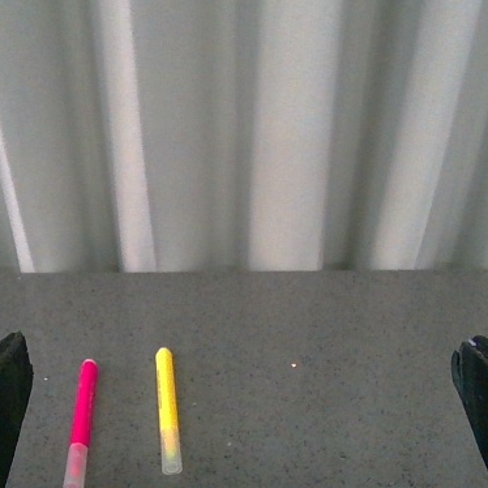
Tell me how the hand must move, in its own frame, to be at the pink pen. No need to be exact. Left: 10 cm / down: 28 cm / forward: 21 cm.
